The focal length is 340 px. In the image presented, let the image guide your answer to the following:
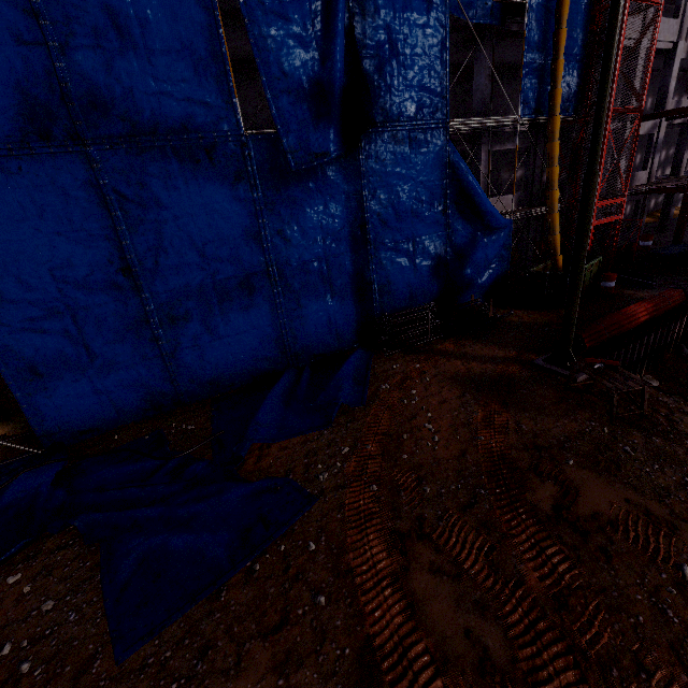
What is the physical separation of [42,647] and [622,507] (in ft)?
34.2

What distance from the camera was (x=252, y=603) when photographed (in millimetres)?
5820

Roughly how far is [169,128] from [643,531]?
1409cm

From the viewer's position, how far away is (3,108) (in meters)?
7.94

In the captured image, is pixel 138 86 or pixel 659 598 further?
pixel 138 86

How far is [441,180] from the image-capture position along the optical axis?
14.0 m

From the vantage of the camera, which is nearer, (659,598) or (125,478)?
(659,598)

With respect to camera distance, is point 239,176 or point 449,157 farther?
point 449,157

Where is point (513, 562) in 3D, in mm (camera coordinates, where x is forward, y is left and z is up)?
(5895, -2901, -3749)

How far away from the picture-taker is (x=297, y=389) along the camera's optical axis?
11.8 metres

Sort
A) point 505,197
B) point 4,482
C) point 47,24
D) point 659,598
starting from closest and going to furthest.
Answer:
point 659,598, point 47,24, point 4,482, point 505,197

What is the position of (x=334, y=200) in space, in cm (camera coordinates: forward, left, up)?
(1219, 32, 508)

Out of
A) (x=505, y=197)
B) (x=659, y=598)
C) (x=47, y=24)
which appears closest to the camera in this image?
(x=659, y=598)

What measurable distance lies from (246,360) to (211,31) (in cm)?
956

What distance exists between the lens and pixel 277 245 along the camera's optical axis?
1177 cm

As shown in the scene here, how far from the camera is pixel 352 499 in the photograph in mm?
7504

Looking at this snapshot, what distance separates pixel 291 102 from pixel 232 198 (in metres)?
3.31

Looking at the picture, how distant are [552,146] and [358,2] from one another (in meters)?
10.1

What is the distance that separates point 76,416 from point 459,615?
11460mm

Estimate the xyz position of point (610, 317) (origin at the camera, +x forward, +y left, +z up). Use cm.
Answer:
(1272, -984, 97)

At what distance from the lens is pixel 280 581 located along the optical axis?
6.11 metres

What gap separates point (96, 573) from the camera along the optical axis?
6.68 metres

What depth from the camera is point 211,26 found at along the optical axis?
9180 mm
